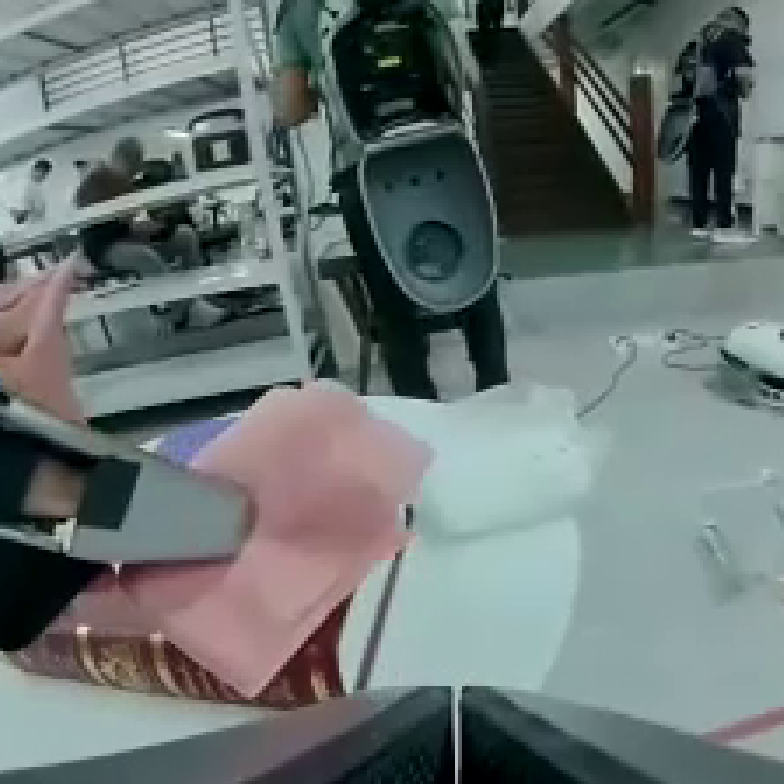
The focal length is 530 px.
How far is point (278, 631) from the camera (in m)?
0.17
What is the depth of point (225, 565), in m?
0.17
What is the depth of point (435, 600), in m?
0.27
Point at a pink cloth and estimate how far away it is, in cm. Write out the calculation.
Location: (330, 477)
Endpoints: (166, 635), (379, 422)
Size in pixels = sqrt((379 - 166)^2 + (635 - 422)^2) = 301 px
Physical size ≈ 11.1 cm
Distance = focal length * physical size / size in pixels = 530 * 11.1 / 301 = 19.5 cm
